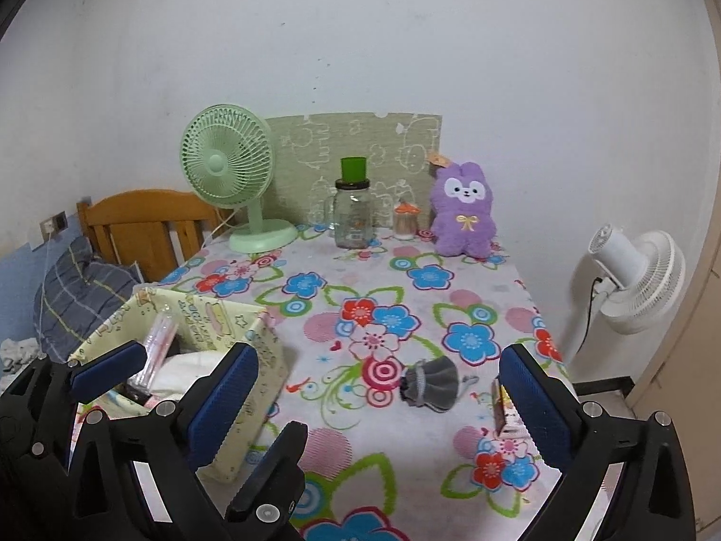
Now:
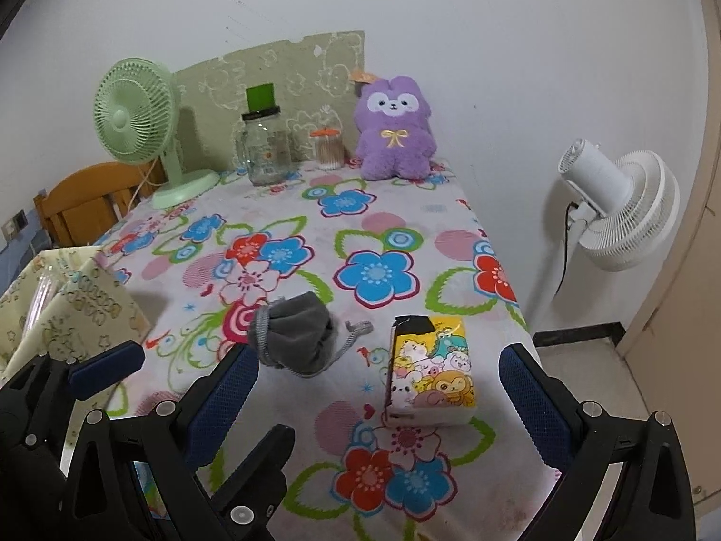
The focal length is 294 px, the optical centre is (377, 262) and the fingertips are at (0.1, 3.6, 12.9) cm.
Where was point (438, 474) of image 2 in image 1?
[528, 464]
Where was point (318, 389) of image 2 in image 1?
[451, 420]
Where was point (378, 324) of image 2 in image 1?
[480, 377]
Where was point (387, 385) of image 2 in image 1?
[497, 414]
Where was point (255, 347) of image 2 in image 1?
[415, 393]
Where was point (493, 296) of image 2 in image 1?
[548, 358]
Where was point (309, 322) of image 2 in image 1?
[452, 377]
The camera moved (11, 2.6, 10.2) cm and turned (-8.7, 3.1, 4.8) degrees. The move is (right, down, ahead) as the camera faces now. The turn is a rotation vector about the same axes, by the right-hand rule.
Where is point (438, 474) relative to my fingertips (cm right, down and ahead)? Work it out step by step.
In image 1: (528, 464)
Lens distortion: too large to triangulate
Depth ≈ 13.1 cm
Right of the camera ≈ 3.4 cm
Down from the camera ≈ 11.9 cm
Offset = (right, down, depth) - fingertips = (3.4, 11.9, 13.1) - (0.1, 3.6, 12.9) = (3.3, 8.3, 0.2) cm
If I closed now, would that point be between the fingertips? no
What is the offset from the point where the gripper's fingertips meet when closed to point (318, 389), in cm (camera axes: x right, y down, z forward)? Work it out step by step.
In image 1: (451, 420)
Lens distortion: too large to triangulate
Depth ≈ 18.1 cm
Right of the camera ≈ -4.0 cm
Down from the camera ≈ 8.5 cm
Offset = (right, down, depth) - fingertips = (-4.0, 8.5, 18.1) - (0.1, 3.6, 12.9) = (-4.1, 4.9, 5.2) cm
If I closed now, would that point be between the fingertips? no
